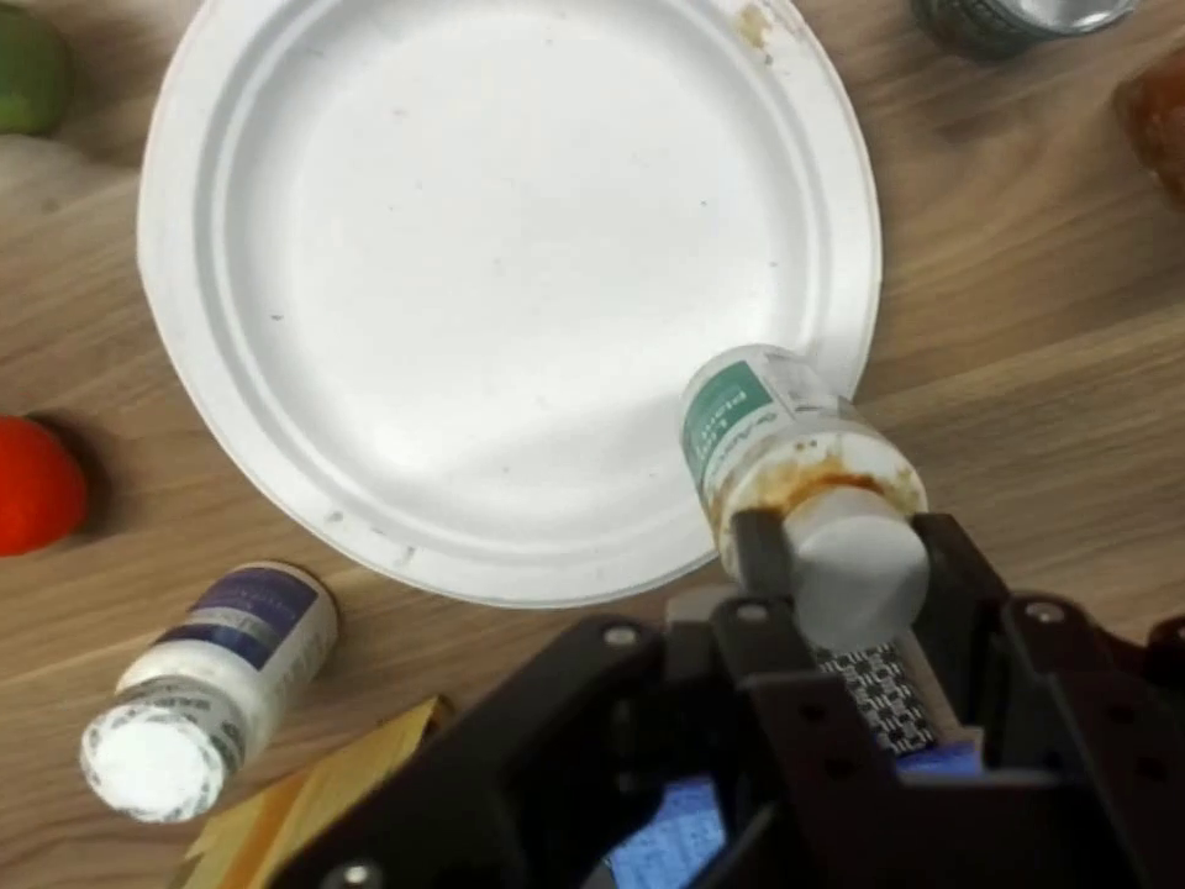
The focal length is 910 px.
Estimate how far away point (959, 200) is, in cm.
28.2
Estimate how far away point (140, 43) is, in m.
0.269
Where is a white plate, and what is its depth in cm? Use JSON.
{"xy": [500, 201], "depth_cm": 28.1}
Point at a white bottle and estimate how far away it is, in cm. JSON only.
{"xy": [210, 687], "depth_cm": 25.9}
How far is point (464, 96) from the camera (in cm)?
27.1
